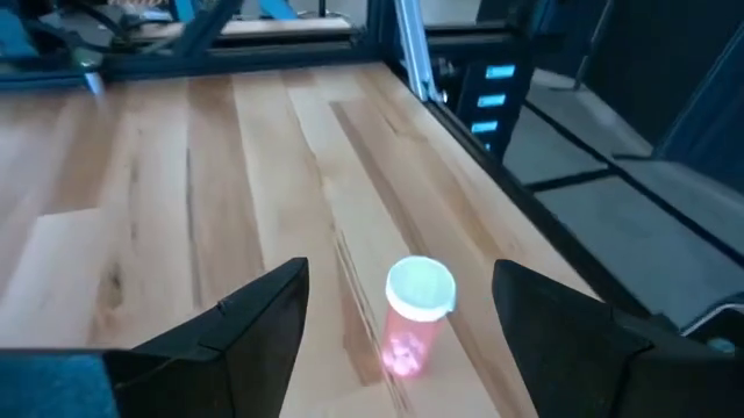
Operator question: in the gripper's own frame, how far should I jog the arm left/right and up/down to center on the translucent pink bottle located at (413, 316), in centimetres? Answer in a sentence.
The alignment correction needed for the translucent pink bottle located at (413, 316) in the gripper's own frame is 0.4 cm right and 2.9 cm down.

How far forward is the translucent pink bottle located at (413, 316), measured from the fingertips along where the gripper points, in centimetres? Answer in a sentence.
The translucent pink bottle located at (413, 316) is 2.3 cm ahead.

